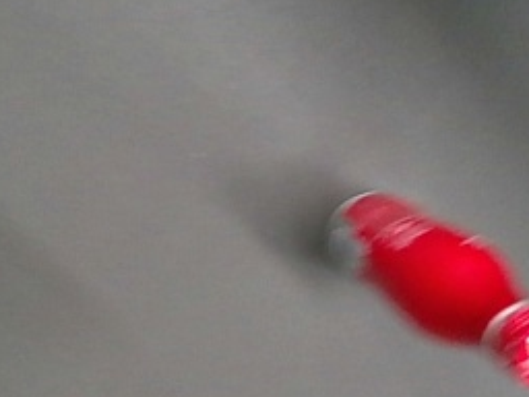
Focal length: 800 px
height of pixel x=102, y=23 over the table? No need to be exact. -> roughly 0.00 meters
